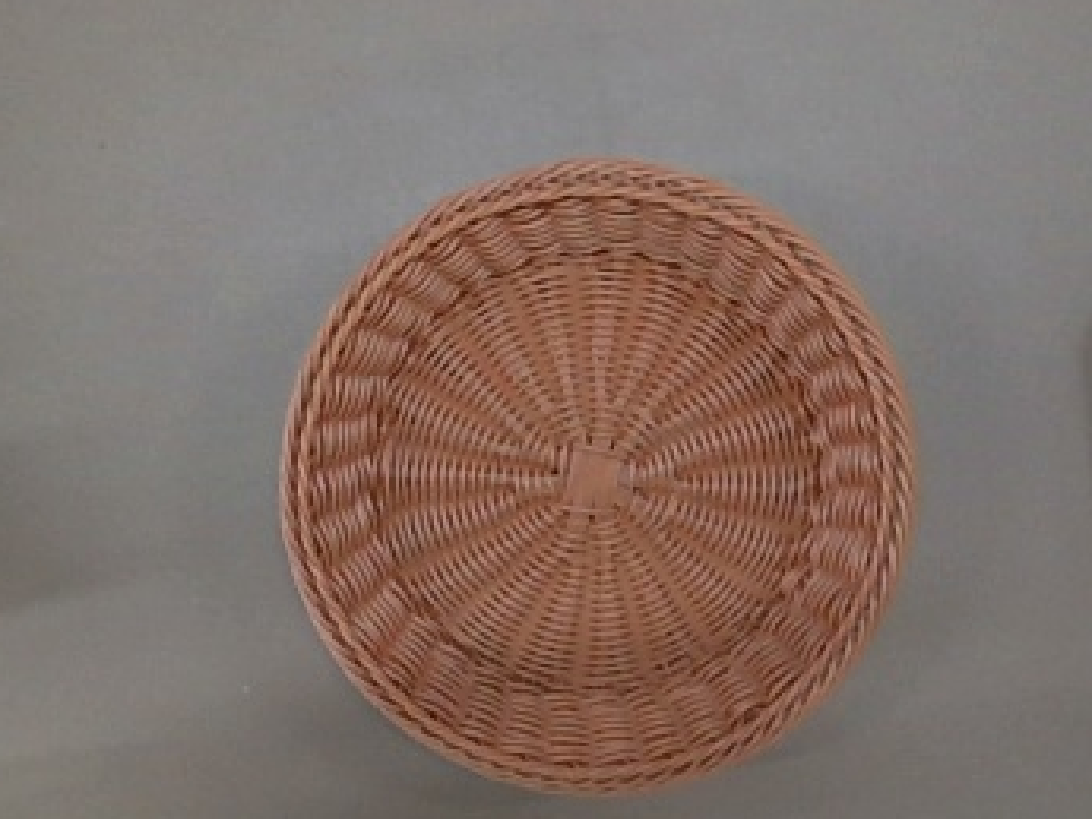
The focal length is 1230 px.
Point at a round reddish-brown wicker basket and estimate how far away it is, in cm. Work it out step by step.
Position in the image: (599, 447)
Endpoints: (283, 477), (913, 477)
Apparent size = 913 − 283 = 630 px
True size ≈ 29.0 cm
Depth = focal length × true size / apparent size = 1230 × 29.0 / 630 = 56.6 cm
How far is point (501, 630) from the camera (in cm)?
62.0
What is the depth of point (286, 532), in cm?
57.3
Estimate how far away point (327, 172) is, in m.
0.602
